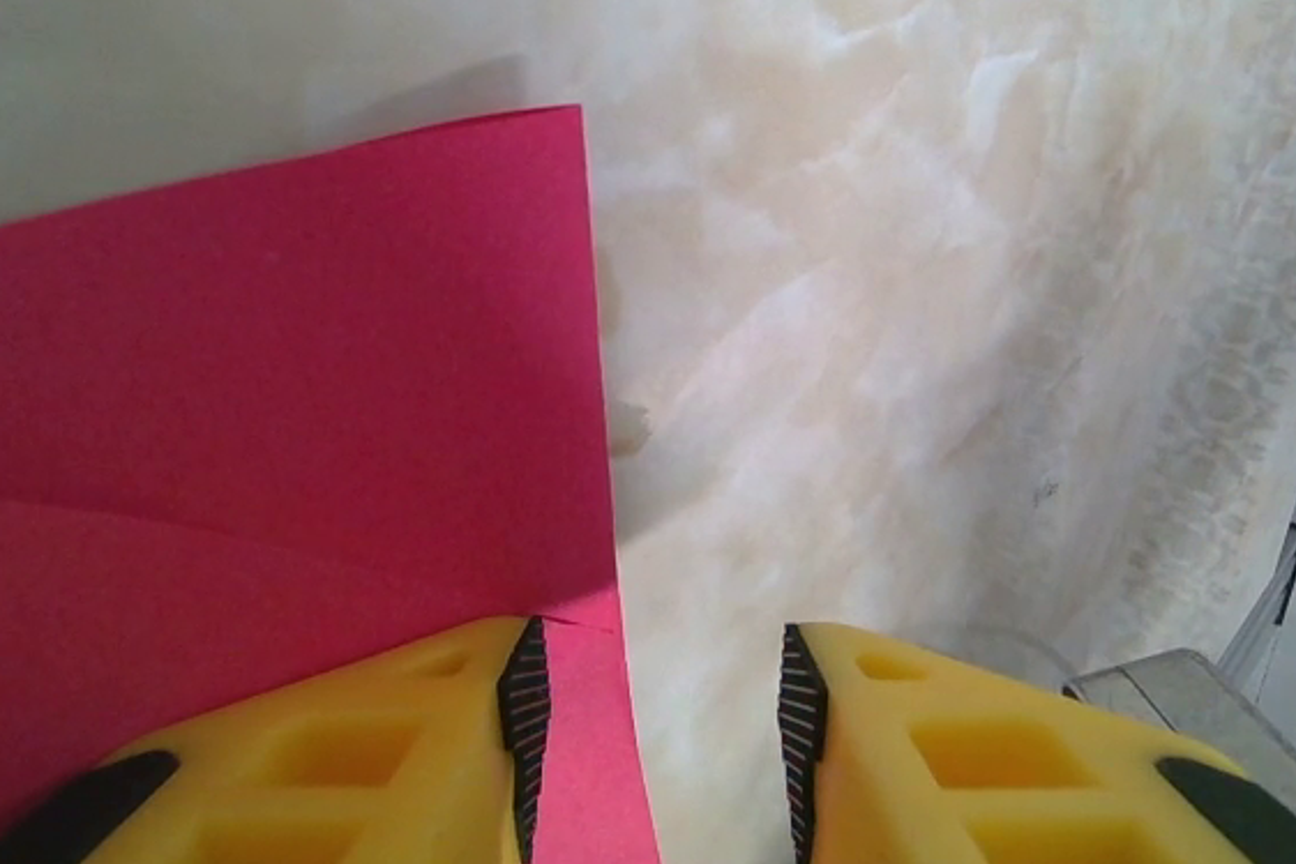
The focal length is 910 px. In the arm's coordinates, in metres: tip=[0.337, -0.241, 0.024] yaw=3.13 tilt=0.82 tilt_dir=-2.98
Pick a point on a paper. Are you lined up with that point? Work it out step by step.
Paper: at (268, 418)
Where the gripper would land if it went straight down: (606, 626)
Error right in the image ≈ -0.032 m
Error up in the image ≈ 0.035 m
Image right, in the arm's axes = (cos(yaw), sin(yaw)) = (cos(3.13), sin(3.13)) = (-1.000, 0.012)
Image up, in the arm's axes = (-sin(yaw), cos(yaw)) = (-0.012, -1.000)
Move = error right * image right + error up * image up = -0.032 * (-1.000, 0.012) + 0.035 * (-0.012, -1.000) = (0.032, -0.035) m
Target = tip + move = (0.337, -0.241) + (0.032, -0.035) = (0.369, -0.276) m
Length of the move = sqrt(0.032^2 + (-0.035)^2) = 0.047 m
Lined up (within 0.02 m)? 0.047 >= 0.02, so no
